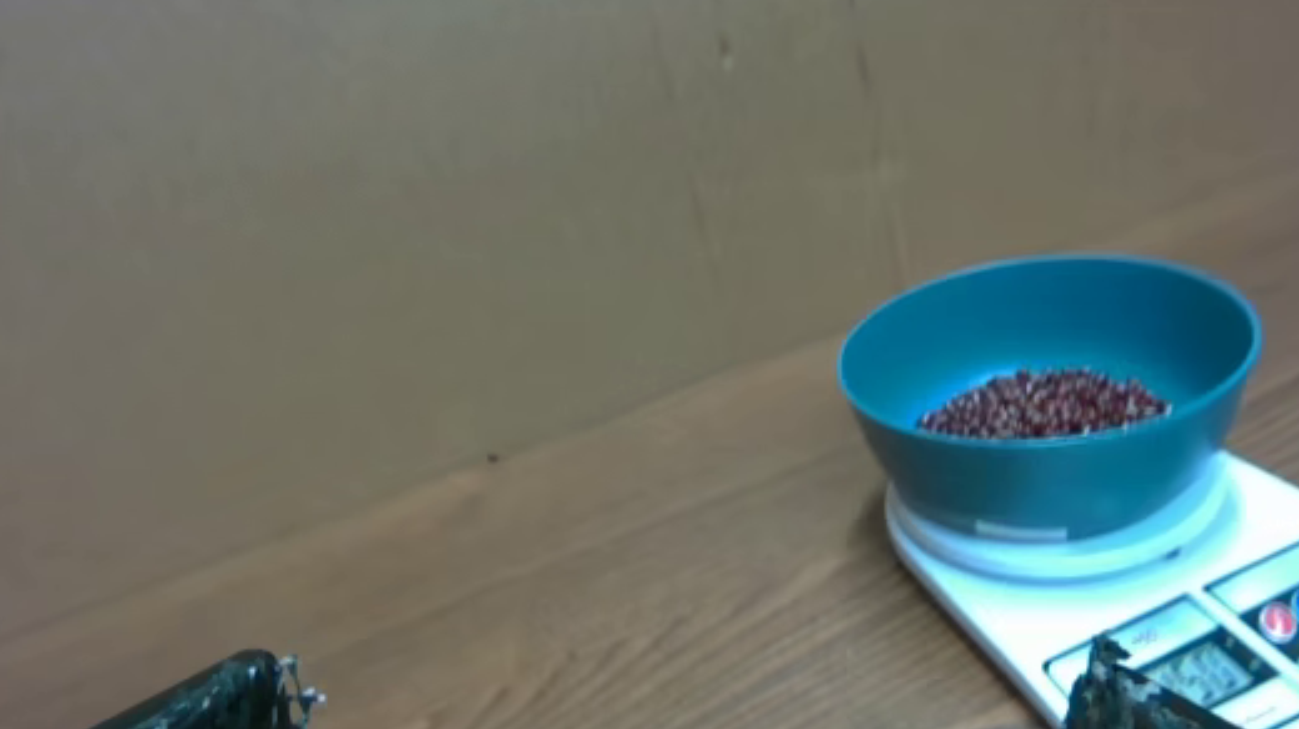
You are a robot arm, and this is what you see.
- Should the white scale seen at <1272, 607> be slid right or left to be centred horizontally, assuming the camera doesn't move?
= left
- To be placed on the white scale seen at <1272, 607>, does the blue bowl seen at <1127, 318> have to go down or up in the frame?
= down
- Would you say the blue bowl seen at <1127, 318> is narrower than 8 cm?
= no
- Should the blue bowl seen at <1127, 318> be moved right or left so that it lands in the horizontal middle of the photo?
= left
